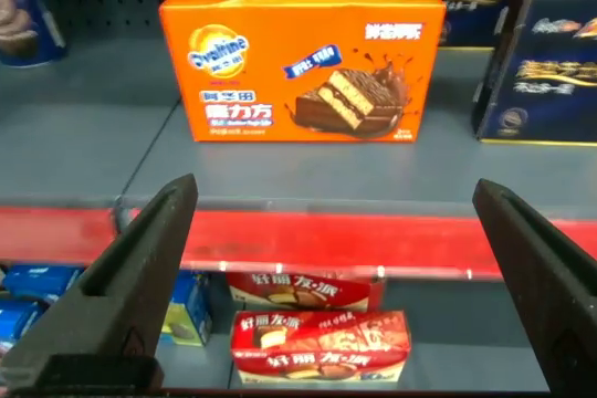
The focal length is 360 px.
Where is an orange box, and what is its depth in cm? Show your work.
Pixel: (302, 67)
Edge pixels: (175, 70), (431, 70)
Apparent span = 431 − 175 = 256 px
True span ≈ 17.3 cm
Depth = focal length × true span / apparent span = 360 × 17.3 / 256 = 24.3 cm
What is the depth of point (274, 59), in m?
0.239
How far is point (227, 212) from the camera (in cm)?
23.7
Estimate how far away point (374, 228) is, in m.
0.234
